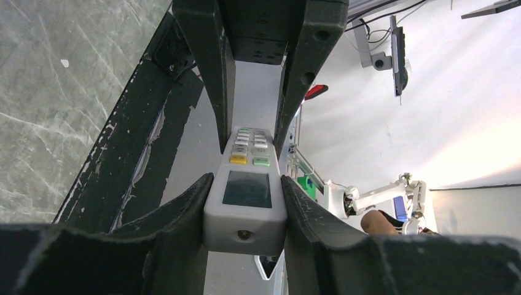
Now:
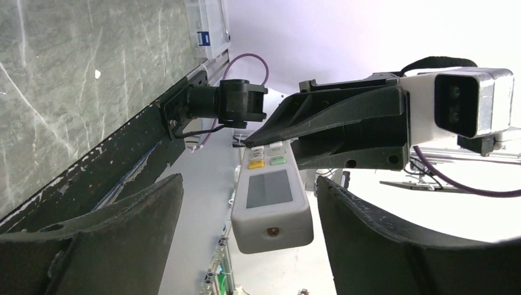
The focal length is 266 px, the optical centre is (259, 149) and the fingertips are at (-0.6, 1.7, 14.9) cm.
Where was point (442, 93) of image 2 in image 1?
out of view
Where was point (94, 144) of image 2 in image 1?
[102, 124]
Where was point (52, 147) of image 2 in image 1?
[65, 144]
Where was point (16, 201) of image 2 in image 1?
[63, 193]
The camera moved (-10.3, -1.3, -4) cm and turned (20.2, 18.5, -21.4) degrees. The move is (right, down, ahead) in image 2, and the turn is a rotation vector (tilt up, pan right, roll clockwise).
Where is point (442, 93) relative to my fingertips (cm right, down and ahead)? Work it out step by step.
Same point in image 1: out of view, so can't triangulate
Depth ≈ 19.3 cm
Right of the camera = (x - centre x) * depth / focal length = (442 - 259) * 19.3 / 266 = 13.3 cm
Down from the camera = (y - centre y) * depth / focal length = (93 - 149) * 19.3 / 266 = -4.1 cm
Offset = (right, down, depth) - fingertips = (13.3, -4.1, 19.3) - (-0.6, 1.7, 14.9) = (13.9, -5.8, 4.4) cm
Between the fingers? no
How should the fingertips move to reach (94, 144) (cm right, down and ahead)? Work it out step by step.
Same point in image 1: (102, 124)
Lens distortion: small
Without the rotation = (102, 124) rotated by (-20.2, -18.5, 21.4) degrees = (-33, 132)
Parallax in x = -33 - 94 = -127 px
Pixels from centre = -33 - 259 = -292 px
Depth = (focal length * move right - pixels from centre * move ahead) / parallax = (266 * (-10.3) - (-292) * (-4)) / (-127) = (-2739.8 - 1168) / (-127) = -3907.8 / (-127) = 30.8 cm
Right of the camera ≈ -19.4 cm
Down from the camera ≈ -0.6 cm
Offset = (right, down, depth) - fingertips = (-19.4, -0.6, 30.8) - (-0.6, 1.7, 14.9) = (-18.8, -2.3, 15.9) cm
Between the fingers? no
